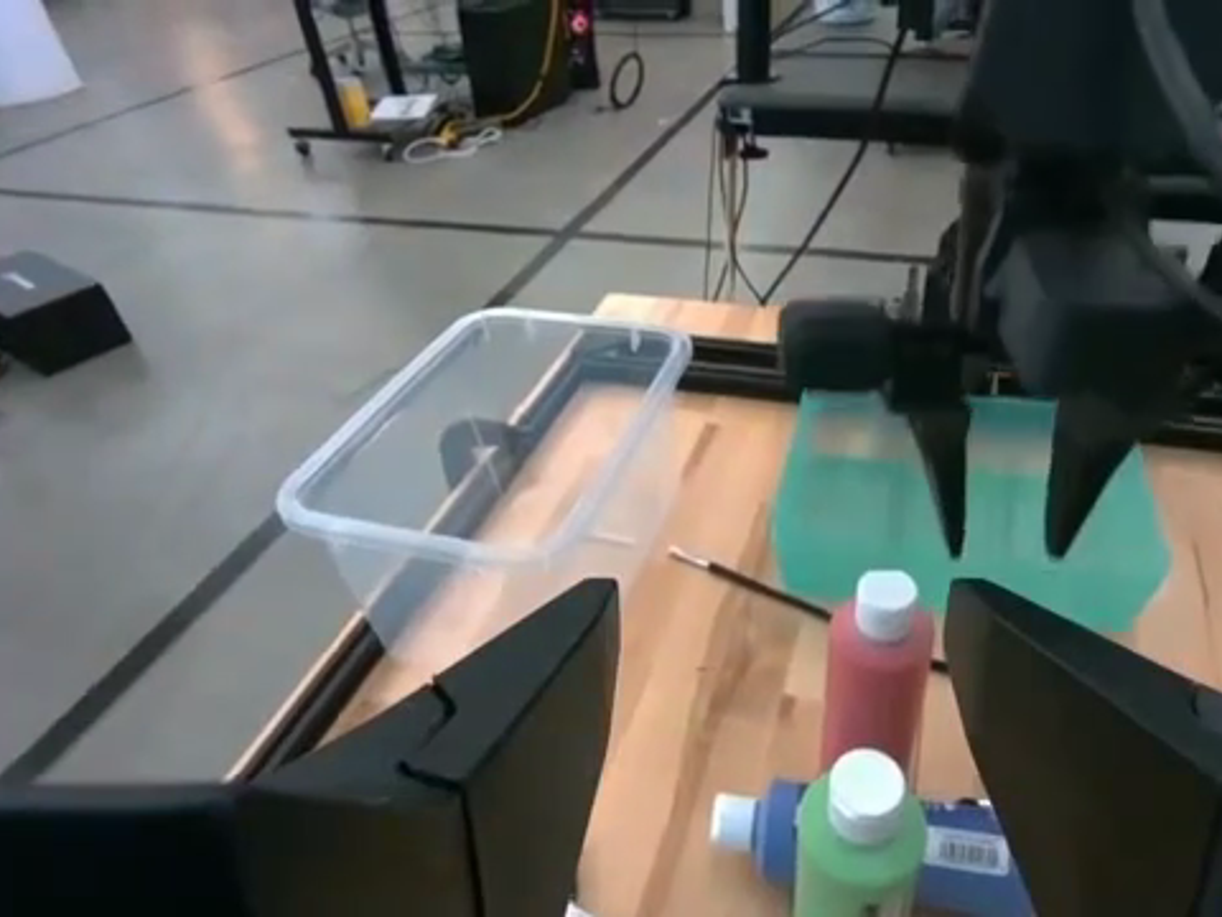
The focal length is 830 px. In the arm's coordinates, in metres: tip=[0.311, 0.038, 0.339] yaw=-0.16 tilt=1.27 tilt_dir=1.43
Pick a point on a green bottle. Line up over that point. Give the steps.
Green bottle: pixel (861, 818)
Spot straight below the gripper: below the image
Offset right in the image ≈ 0.032 m
Offset up in the image ≈ 0.079 m
Image right, in the arm's axes = (cos(yaw), sin(yaw)) = (cos(-0.16), sin(-0.16)) = (0.987, -0.159)
Image up, in the arm's axes = (-sin(yaw), cos(yaw)) = (0.159, 0.987)
Move = offset right × image right + offset up × image up = 0.032 × (0.987, -0.159) + 0.079 × (0.159, 0.987) = (0.044, 0.073) m
Target = tip + move = (0.311, 0.038) + (0.044, 0.073) = (0.355, 0.111) m
Distance to move = √(0.044² + 0.073²) = 0.085 m
Already lined up (within 0.02 m)? 0.085 ≥ 0.02, so no
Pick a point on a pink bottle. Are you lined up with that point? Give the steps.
Pink bottle: pixel (884, 627)
Spot straight below the gripper: below the image
Offset right in the image ≈ 0.056 m
Offset up in the image ≈ 0.175 m
Image right, in the arm's axes = (cos(yaw), sin(yaw)) = (cos(-0.16), sin(-0.16)) = (0.987, -0.159)
Image up, in the arm's axes = (-sin(yaw), cos(yaw)) = (0.159, 0.987)
Move = offset right × image right + offset up × image up = 0.056 × (0.987, -0.159) + 0.175 × (0.159, 0.987) = (0.083, 0.164) m
Target = tip + move = (0.311, 0.038) + (0.083, 0.164) = (0.394, 0.202) m
Distance to move = √(0.083² + 0.164²) = 0.184 m
Lined up (within 0.02 m)? 0.184 ≥ 0.02, so no
